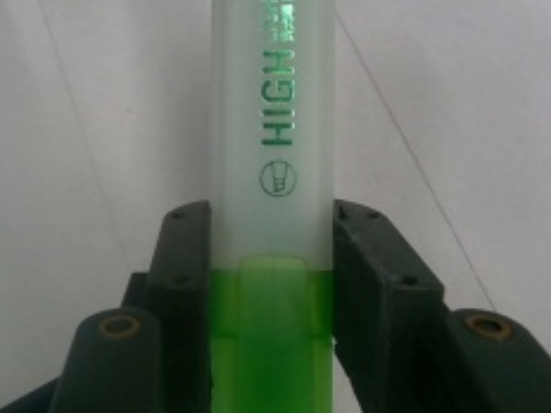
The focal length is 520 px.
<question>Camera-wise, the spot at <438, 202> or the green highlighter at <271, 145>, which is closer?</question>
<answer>The green highlighter at <271, 145>, by the look of it.</answer>
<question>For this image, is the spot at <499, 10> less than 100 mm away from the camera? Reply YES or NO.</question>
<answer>NO</answer>
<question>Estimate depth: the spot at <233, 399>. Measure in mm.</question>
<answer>That's 81 mm.</answer>
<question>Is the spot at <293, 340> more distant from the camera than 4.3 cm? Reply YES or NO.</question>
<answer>YES</answer>
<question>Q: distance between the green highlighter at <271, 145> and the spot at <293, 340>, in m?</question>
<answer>They're about 0.032 m apart.</answer>
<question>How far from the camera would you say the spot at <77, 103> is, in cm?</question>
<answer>Estimated at 16.1 cm.</answer>
